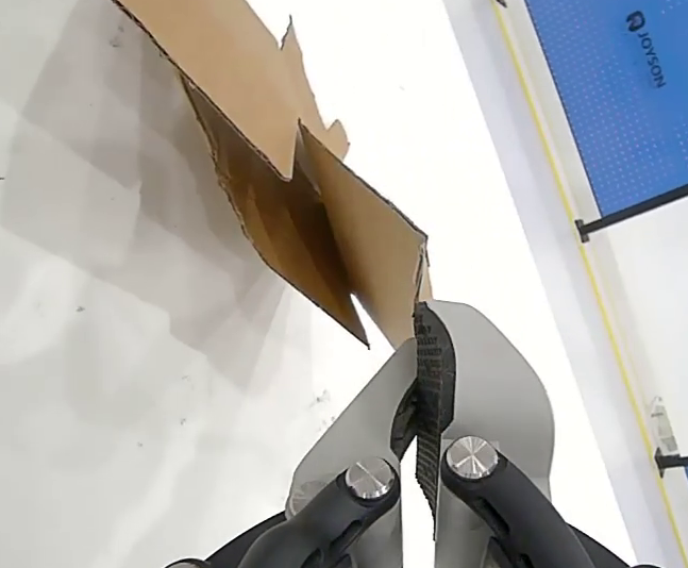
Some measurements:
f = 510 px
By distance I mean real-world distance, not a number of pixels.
Euclidean distance pixel column 639, row 416 to pixel column 603, row 259: 0.91 meters
Euclidean distance pixel column 3, row 550 to pixel column 558, row 164: 2.97 meters
Euclidean distance pixel column 112, row 473 to pixel column 656, row 61: 2.91 meters
pixel column 558, row 164 depth from viewpoint: 2.75 meters
pixel column 639, row 416 vs pixel column 112, row 473 nearer: pixel column 112, row 473
